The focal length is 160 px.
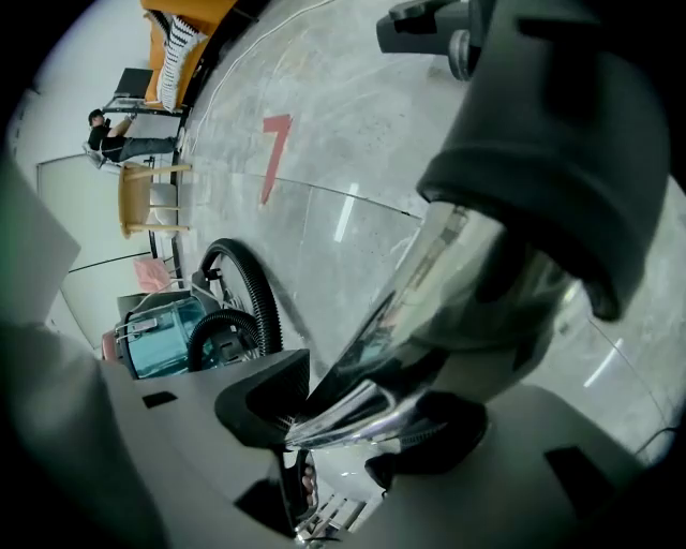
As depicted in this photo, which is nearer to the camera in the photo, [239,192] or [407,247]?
[407,247]

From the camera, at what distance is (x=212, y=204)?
1.578 ft

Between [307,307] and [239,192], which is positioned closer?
[307,307]

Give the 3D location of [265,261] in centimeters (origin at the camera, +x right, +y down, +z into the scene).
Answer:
(-16.2, -2.6, 31.1)

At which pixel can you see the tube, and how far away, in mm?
(269,303), 283 mm

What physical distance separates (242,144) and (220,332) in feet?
1.602

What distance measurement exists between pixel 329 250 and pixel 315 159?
13.2 cm

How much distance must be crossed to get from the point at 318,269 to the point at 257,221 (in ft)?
0.623

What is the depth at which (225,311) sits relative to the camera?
1.130 ft

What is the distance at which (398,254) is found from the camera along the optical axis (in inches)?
6.50

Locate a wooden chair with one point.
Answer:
(145, 198)

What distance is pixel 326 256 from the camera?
0.219 m

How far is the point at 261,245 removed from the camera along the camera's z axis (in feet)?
1.020

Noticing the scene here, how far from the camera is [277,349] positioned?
0.273 metres

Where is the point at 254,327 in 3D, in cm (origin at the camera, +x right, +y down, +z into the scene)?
(-20.5, 12.2, 33.0)

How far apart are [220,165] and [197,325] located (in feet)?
1.657

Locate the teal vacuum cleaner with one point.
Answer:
(162,334)

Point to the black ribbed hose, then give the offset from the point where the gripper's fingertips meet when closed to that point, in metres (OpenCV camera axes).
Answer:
(251,290), offset (-0.171, -0.022, 0.176)

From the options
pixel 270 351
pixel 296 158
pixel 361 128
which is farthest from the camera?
pixel 270 351

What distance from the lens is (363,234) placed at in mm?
182

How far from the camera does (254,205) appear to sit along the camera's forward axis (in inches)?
11.90

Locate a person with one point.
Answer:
[106, 129]
